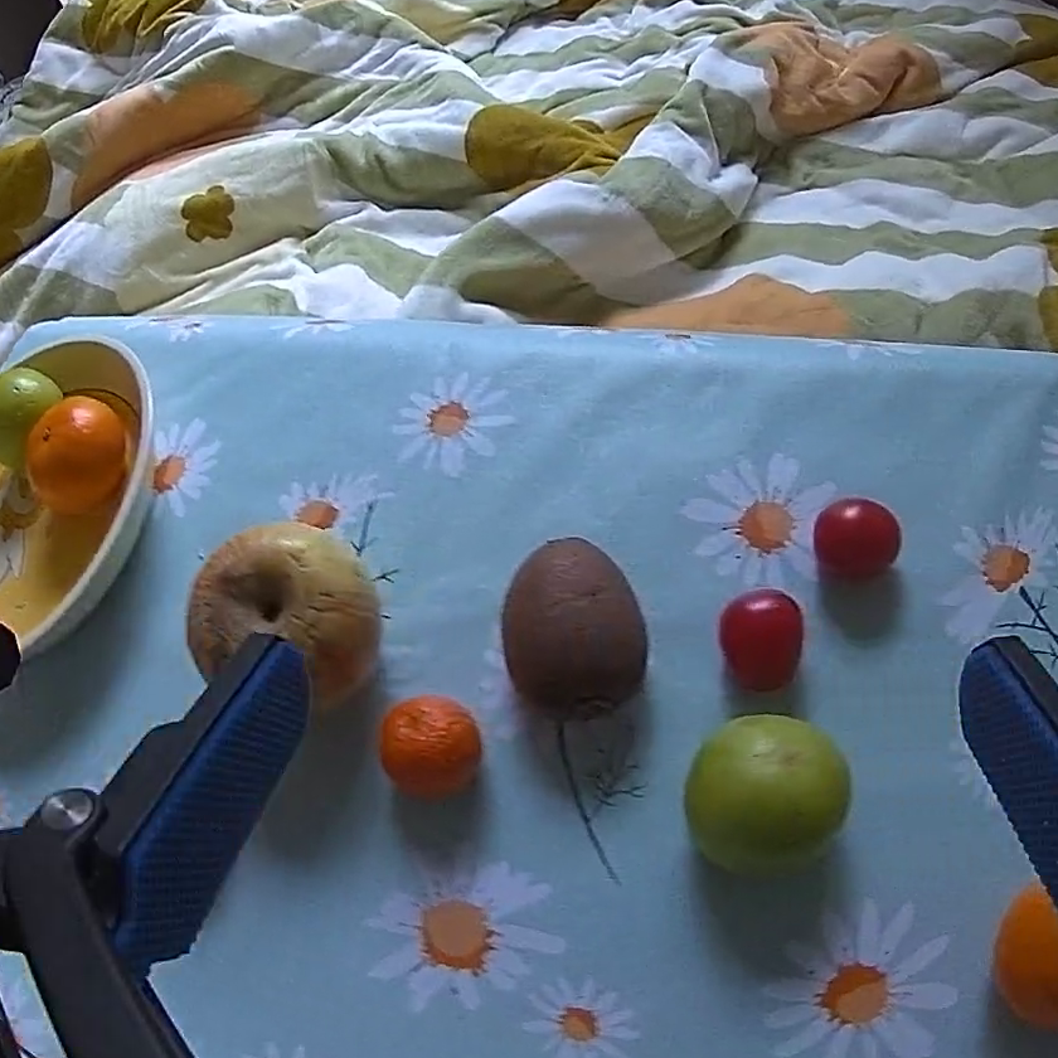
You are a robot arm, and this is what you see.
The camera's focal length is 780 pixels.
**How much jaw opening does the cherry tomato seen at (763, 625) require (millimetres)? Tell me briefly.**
Roughly 29 mm.

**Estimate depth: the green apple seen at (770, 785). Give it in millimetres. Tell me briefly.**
Estimated at 202 mm.

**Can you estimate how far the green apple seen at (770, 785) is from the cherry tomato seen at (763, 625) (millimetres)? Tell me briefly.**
roughly 63 mm

